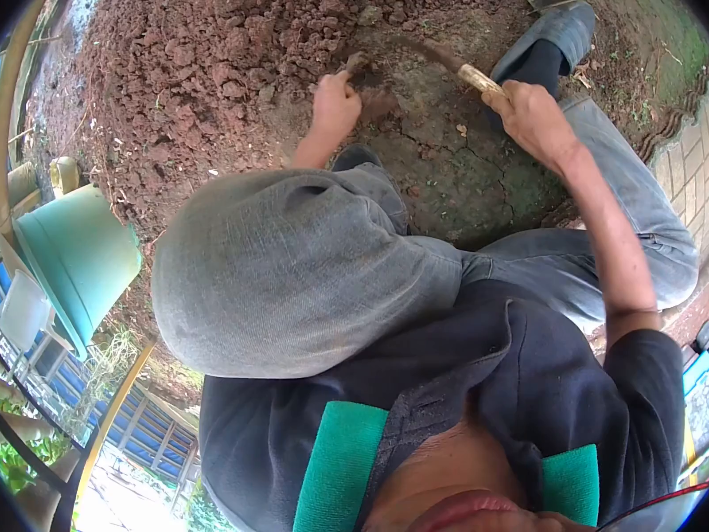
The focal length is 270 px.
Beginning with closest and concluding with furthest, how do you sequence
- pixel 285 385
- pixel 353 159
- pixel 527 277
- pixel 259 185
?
1. pixel 259 185
2. pixel 285 385
3. pixel 527 277
4. pixel 353 159

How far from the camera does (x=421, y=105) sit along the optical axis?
0.38m

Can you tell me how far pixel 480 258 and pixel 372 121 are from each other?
0.28m

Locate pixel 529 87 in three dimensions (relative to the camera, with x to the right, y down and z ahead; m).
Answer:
(0.184, -0.187, 0.195)

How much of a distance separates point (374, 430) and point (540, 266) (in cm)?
32.0

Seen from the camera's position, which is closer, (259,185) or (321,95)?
(259,185)

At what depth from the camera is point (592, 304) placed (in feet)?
0.89

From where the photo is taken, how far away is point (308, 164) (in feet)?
1.12

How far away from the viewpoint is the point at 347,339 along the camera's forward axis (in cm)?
16.0

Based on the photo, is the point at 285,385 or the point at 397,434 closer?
the point at 397,434

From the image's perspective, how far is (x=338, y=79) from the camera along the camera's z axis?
32.2 cm

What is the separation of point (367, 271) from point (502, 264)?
26.9 centimetres

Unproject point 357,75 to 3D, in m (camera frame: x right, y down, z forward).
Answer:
(0.005, -0.327, 0.383)

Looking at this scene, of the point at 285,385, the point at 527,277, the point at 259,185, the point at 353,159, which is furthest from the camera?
the point at 353,159

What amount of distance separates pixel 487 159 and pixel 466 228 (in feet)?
0.46

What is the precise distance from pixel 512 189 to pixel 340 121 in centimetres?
33.3

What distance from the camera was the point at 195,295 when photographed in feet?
0.30

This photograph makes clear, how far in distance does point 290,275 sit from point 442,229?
433 millimetres

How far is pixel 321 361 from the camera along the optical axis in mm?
160

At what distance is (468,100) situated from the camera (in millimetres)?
354

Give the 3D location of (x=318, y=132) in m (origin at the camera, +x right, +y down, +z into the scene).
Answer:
(-0.050, -0.181, 0.336)

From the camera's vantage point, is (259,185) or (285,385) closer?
(259,185)

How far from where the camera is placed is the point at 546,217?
0.44 meters
